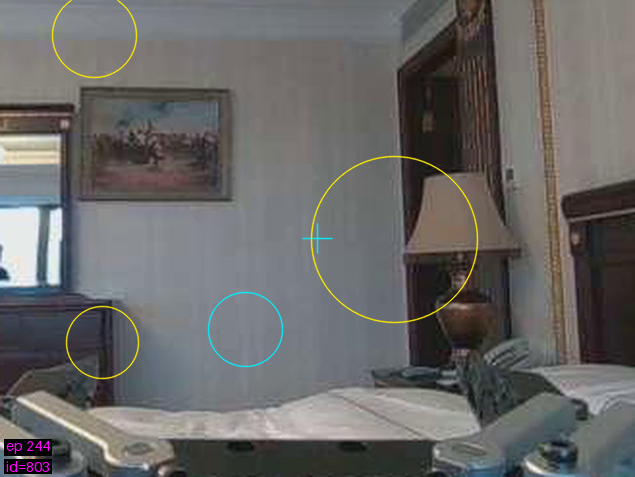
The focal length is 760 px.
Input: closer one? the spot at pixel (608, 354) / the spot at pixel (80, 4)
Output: the spot at pixel (608, 354)
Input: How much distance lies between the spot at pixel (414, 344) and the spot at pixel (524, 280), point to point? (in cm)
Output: 128 centimeters
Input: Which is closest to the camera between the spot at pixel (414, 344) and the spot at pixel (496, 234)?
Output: the spot at pixel (496, 234)
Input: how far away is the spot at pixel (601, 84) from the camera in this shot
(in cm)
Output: 237 centimeters
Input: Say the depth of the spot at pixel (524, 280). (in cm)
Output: 288 centimeters
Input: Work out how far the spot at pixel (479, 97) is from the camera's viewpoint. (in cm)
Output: 317 centimeters
